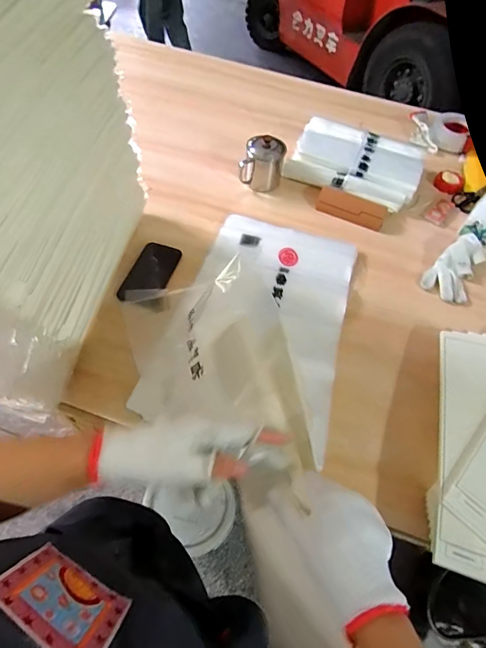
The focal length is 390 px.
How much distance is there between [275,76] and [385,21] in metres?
1.381

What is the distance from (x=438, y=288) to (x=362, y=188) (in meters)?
0.287

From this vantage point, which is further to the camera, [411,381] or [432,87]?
[432,87]

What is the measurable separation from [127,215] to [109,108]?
0.224 metres

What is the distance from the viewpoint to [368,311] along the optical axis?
746 mm

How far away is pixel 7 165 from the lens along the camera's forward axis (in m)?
0.364

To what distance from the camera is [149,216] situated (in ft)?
2.754

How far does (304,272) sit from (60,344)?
46.2 cm

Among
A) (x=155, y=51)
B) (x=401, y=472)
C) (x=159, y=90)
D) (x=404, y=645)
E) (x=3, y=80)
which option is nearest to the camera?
(x=404, y=645)

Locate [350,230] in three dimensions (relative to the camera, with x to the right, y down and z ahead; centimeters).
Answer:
(23.7, -20.5, 85.2)

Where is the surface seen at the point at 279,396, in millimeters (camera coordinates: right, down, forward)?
(40, 80, 427)

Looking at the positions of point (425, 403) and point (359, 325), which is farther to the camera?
point (359, 325)

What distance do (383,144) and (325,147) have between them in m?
0.145

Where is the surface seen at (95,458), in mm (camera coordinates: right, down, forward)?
(-126, 115, 332)

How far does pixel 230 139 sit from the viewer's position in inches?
40.21

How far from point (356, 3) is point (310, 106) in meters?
1.710

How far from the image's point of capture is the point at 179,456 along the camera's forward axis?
1.066 feet

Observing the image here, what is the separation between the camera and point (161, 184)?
2.999 ft

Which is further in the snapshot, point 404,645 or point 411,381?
point 411,381

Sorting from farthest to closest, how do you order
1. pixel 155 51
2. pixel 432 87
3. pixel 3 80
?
pixel 432 87 → pixel 155 51 → pixel 3 80

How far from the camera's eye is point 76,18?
430 millimetres

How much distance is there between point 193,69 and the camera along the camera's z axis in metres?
1.176

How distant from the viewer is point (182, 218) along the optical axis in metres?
0.870
